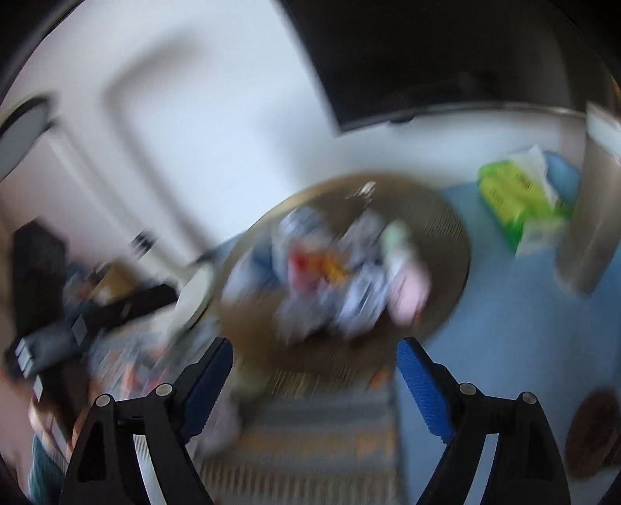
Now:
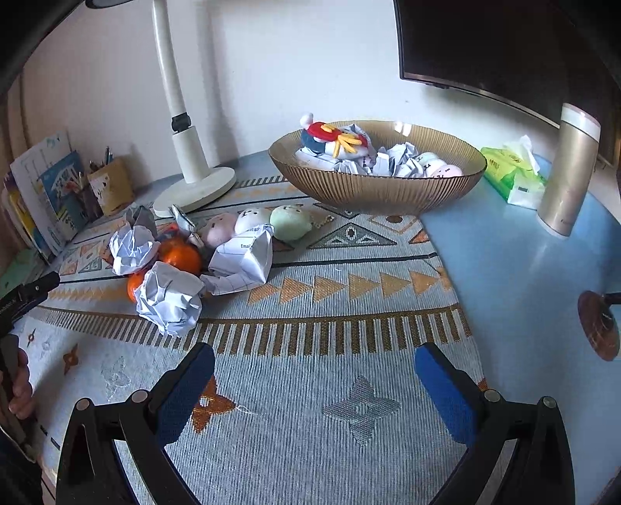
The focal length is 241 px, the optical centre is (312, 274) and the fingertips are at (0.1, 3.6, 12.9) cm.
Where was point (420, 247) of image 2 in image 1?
[375, 395]
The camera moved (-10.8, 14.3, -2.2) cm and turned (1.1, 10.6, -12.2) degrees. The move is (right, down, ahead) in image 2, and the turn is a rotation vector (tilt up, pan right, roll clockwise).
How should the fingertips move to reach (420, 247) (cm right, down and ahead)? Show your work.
Match in image 1: (375, 395)
Lens distortion: too large to triangulate
Depth ≈ 21.5 cm
Right of the camera ≈ 10.4 cm
Down from the camera ≈ -2.6 cm
From the fingertips = (right, down, depth) − fingertips = (10.4, -2.6, 21.5) − (0.1, 3.6, 12.9) = (10.3, -6.2, 8.6) cm
Is that point where the fingertips would close? no
